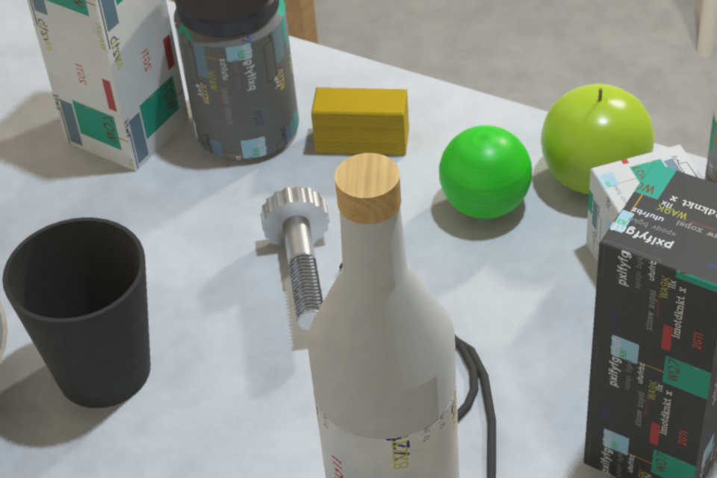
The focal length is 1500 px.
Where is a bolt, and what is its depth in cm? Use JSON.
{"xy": [299, 234], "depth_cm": 104.2}
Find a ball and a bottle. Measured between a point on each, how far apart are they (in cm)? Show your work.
Ball: pixel (485, 172), depth ≈ 104.0 cm
Bottle: pixel (382, 344), depth ≈ 73.5 cm
Difference in the image plane ≈ 12.4 cm
Depth difference = 104.0 - 73.5 = 30.5 cm
Total distance = √(difference in the image plane² + depth difference²) = √(12.4² + 30.5²) = 32.9 cm
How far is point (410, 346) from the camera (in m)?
0.740
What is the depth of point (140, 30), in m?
1.088
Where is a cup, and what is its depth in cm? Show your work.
Position in the image: (82, 285)
Edge pixels: (48, 226), (142, 387)
Size in the image = √((142 - 48)² + (387 - 226)²) = 186 px
Physical size ≈ 12.3 cm
Depth = focal length × physical size / size in the image = 1500 × 12.3 / 186 = 99.2 cm
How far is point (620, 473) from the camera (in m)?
0.919
